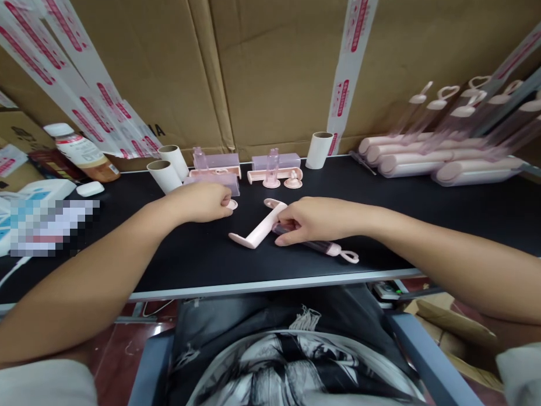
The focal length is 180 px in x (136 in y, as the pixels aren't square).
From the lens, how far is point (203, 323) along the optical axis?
1.234ft

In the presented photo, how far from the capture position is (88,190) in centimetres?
37.0

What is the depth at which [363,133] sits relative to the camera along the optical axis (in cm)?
49.3

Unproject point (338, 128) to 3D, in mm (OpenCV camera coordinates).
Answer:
(159, -234, 469)

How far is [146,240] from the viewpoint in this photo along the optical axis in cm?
20.1

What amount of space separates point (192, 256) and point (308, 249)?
19.4cm

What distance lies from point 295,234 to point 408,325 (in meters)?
0.377

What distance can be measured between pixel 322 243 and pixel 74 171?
584 millimetres

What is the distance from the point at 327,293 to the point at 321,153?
42.8 centimetres

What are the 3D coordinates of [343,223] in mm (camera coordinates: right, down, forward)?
(83, 32, 226)

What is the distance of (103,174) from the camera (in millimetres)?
388

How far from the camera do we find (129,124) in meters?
0.358

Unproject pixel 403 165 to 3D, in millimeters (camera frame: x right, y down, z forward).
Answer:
(267, -101, 418)

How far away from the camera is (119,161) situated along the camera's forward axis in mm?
439

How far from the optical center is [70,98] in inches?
11.83

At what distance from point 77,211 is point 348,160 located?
628 millimetres

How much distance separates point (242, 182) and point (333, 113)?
0.283 metres

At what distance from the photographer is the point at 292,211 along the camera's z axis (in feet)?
0.869
